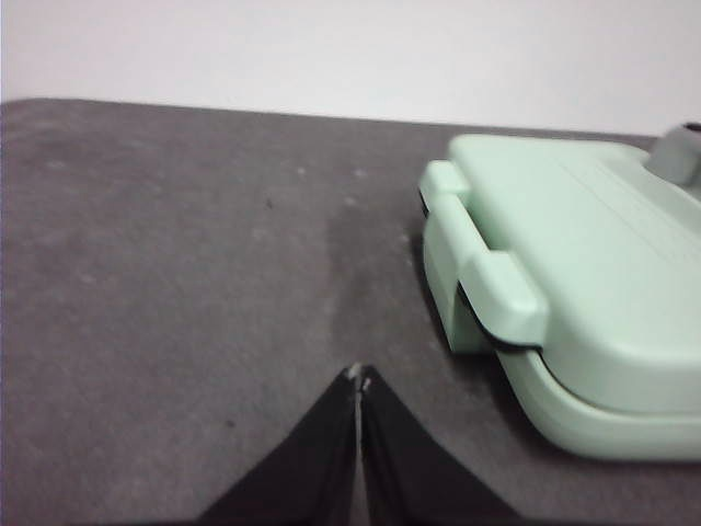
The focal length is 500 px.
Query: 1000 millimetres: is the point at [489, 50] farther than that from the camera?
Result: no
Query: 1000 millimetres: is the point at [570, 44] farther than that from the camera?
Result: no
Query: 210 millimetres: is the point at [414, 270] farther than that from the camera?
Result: yes
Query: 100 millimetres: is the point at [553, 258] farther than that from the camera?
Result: yes
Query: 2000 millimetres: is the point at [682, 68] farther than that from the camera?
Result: no
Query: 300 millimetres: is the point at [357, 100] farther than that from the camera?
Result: yes
